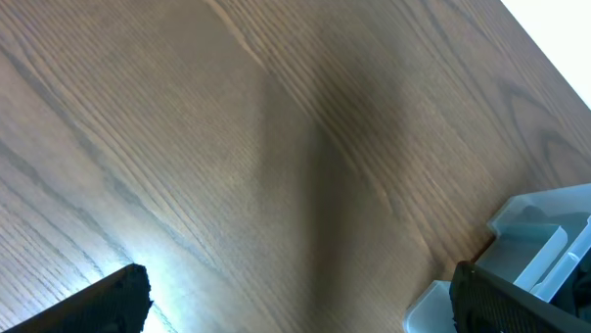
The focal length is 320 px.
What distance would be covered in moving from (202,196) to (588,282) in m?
0.37

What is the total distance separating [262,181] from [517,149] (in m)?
0.35

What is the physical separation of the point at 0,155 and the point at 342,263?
1.147 feet

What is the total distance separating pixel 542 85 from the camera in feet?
1.49

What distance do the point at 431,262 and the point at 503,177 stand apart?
156 mm

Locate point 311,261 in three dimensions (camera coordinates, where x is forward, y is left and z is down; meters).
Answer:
(0.342, -0.017, 0.103)

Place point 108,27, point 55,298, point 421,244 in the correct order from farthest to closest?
point 421,244 > point 108,27 > point 55,298

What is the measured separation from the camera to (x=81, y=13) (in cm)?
31.8

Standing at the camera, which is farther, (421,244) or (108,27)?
(421,244)

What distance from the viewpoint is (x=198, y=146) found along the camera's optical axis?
329 mm

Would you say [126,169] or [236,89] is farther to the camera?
[236,89]

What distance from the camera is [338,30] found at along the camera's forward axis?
387mm

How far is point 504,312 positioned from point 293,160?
0.937 feet

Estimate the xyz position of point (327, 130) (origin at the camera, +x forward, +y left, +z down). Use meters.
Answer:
(0.366, -0.036, -0.041)

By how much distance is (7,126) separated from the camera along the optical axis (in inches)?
11.41

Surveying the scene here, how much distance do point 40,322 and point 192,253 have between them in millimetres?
265

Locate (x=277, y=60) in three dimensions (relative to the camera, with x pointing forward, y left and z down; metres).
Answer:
(0.363, 0.021, -0.121)

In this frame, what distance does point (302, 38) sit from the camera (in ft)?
1.23

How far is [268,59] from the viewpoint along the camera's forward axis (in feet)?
1.18

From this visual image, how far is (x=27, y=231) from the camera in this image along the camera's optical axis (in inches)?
11.15

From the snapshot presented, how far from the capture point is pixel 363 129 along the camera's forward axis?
14.86 inches

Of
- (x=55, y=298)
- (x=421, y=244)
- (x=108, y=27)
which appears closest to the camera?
(x=55, y=298)

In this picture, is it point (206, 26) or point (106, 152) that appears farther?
point (206, 26)
